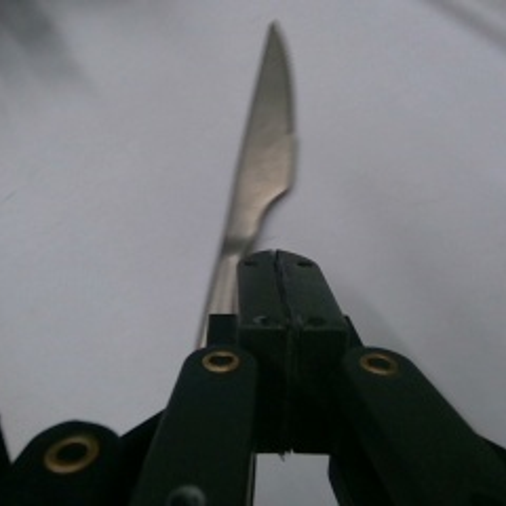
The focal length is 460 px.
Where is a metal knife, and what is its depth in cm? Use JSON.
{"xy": [266, 163], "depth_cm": 17.4}
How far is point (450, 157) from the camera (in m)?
0.162
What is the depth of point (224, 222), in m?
0.166
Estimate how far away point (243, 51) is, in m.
0.208
